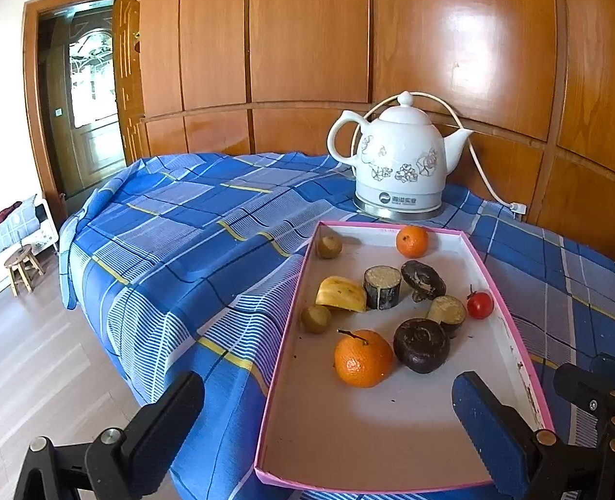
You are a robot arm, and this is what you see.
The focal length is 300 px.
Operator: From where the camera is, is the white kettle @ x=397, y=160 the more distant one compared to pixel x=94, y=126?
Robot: no
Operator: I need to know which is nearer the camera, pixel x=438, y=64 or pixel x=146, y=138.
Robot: pixel x=438, y=64
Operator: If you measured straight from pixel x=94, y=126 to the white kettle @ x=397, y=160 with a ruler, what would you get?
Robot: ~4368 mm
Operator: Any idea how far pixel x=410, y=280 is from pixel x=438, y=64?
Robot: ~469 mm
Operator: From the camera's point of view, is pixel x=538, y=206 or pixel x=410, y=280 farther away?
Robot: pixel x=538, y=206
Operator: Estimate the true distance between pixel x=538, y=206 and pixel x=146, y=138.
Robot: ~1522 mm
